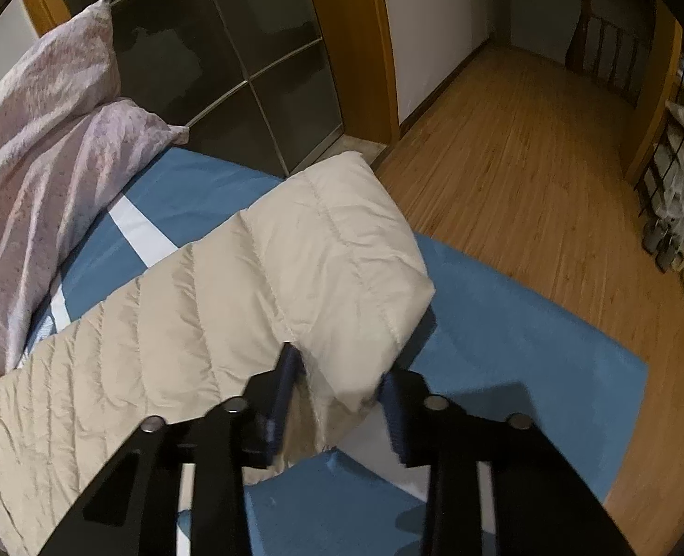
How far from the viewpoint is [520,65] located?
174.2 centimetres

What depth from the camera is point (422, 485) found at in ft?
0.295

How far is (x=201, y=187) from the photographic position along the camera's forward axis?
0.664ft

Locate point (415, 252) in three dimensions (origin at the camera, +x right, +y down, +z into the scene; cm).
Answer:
(2.9, -1.0, 11.1)

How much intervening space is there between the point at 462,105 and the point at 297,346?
189.4 centimetres

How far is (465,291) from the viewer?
4.78 inches

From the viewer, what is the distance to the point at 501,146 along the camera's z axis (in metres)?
1.209

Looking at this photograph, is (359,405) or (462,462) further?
(359,405)

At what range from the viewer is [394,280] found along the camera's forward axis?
0.104m

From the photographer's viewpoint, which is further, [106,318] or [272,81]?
[272,81]

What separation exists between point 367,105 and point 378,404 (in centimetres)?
143.7

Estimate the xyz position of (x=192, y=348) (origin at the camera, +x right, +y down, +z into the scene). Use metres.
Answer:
(-0.074, 0.035, 0.125)

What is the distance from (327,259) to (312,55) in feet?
4.415

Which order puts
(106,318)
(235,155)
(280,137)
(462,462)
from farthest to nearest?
(280,137)
(235,155)
(106,318)
(462,462)

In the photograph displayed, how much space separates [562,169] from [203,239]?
1.623 metres

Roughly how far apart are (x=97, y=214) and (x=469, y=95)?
2.058m

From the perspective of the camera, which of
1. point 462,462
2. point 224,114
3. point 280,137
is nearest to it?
point 462,462

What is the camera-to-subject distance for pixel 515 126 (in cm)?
128.1

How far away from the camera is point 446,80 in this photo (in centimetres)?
157.2

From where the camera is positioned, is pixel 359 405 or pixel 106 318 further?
pixel 106 318

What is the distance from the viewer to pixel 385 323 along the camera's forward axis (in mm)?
99

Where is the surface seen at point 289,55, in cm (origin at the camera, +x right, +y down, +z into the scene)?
(-21.5, -92.8, 91.2)

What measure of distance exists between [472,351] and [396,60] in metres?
1.391
